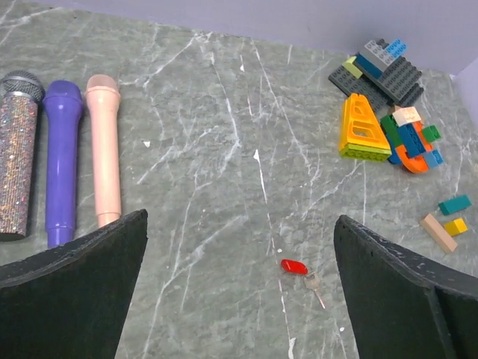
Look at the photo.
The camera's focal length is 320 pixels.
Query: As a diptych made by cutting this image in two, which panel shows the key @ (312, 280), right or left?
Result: right
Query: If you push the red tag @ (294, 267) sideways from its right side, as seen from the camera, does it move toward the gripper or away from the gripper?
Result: toward the gripper
